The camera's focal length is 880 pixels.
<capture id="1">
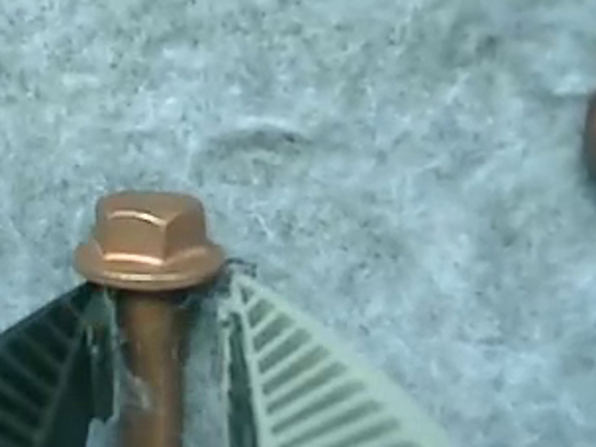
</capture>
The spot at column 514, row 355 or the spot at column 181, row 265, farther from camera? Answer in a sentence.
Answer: Given the spot at column 514, row 355 and the spot at column 181, row 265, the farther one from the lens is the spot at column 514, row 355.
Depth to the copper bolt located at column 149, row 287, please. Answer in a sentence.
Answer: Relative to the camera, the copper bolt located at column 149, row 287 sits at a depth of 0.111 m.
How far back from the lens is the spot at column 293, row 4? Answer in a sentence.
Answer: Along the camera's viewing axis, the spot at column 293, row 4 is 0.124 m out.
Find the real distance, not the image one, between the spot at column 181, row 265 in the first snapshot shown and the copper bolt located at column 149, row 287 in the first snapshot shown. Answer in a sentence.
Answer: Measured in 3D, the distance from the spot at column 181, row 265 in the first snapshot shown to the copper bolt located at column 149, row 287 in the first snapshot shown is 0.005 m.
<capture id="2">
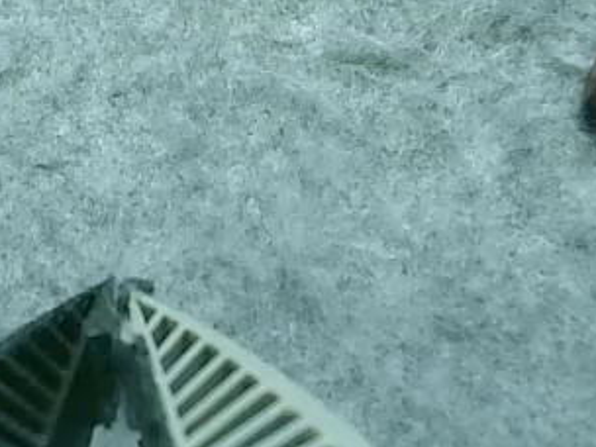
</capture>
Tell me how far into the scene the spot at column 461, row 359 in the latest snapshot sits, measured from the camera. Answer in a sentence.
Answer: The camera depth at the spot at column 461, row 359 in the latest snapshot is 0.170 m.
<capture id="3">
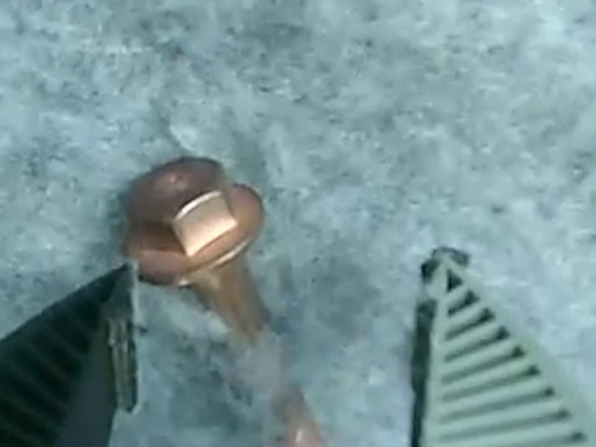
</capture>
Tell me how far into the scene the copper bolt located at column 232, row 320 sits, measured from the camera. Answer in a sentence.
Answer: The camera is separated from the copper bolt located at column 232, row 320 by 0.129 m.
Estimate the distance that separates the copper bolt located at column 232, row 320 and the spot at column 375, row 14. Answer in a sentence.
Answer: The actual distance between the copper bolt located at column 232, row 320 and the spot at column 375, row 14 is close to 0.048 m.
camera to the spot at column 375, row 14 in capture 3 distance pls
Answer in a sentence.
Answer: The range from the camera to the spot at column 375, row 14 in capture 3 is 0.123 m.
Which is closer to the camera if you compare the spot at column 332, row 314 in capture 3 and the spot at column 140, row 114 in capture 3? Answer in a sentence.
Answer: Between the spot at column 332, row 314 in capture 3 and the spot at column 140, row 114 in capture 3, the one more in the foreground is the spot at column 140, row 114 in capture 3.
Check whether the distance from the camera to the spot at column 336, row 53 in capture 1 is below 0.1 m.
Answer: no
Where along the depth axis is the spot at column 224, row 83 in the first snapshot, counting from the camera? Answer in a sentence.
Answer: The camera is separated from the spot at column 224, row 83 in the first snapshot by 0.126 m.
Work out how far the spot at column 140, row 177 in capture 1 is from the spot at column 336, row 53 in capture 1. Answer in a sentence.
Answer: The distance of the spot at column 140, row 177 in capture 1 from the spot at column 336, row 53 in capture 1 is about 0.033 m.
